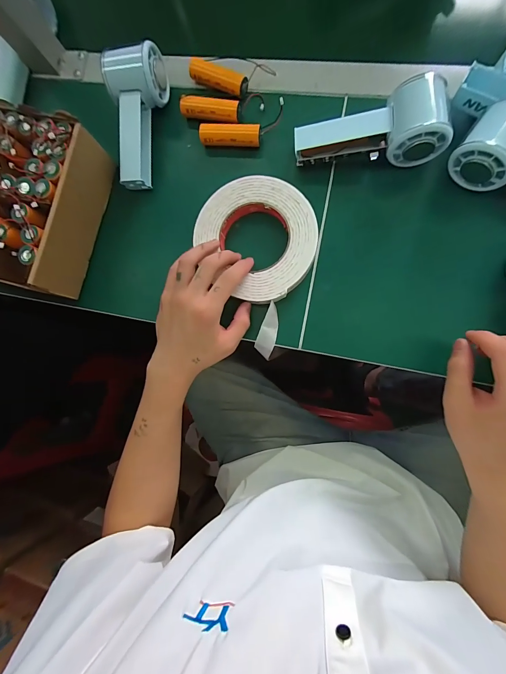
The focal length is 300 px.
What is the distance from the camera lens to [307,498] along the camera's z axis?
366mm

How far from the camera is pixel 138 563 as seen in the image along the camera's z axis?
291mm

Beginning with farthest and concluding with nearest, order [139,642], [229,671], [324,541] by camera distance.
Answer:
[324,541] > [139,642] > [229,671]

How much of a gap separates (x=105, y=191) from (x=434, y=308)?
42.8cm

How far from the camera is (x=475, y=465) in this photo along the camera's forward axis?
0.279 m

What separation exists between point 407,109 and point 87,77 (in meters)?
0.404

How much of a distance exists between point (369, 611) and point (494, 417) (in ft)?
0.597

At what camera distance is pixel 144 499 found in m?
0.360

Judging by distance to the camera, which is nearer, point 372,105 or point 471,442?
point 471,442

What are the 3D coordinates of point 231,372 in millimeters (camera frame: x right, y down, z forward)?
(-41, 68, 581)

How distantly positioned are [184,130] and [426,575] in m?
0.628

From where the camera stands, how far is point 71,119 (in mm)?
317

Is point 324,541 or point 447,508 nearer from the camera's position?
point 324,541

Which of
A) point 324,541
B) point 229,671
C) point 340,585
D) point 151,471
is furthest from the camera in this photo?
point 151,471

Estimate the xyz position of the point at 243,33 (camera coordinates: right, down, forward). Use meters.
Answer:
(-0.018, -0.606, 0.607)

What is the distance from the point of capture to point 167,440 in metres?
0.365

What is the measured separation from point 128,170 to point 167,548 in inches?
17.07

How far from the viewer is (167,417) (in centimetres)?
35.2

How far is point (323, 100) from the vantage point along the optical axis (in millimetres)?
358

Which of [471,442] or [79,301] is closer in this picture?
[471,442]

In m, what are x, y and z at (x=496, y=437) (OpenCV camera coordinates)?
(0.203, 0.084, 0.254)

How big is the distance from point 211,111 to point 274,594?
487mm

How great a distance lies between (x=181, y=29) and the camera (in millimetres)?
610
